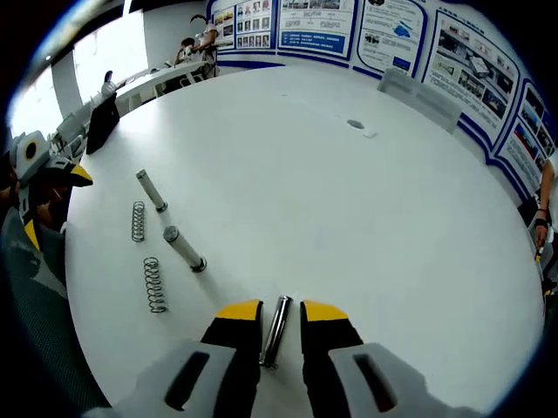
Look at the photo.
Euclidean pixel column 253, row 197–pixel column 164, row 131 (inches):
11.3
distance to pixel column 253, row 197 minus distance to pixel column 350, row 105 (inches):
-8.3
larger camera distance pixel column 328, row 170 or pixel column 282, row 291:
pixel column 328, row 170
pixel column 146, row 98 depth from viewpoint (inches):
100.4
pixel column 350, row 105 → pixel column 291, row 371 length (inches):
21.5
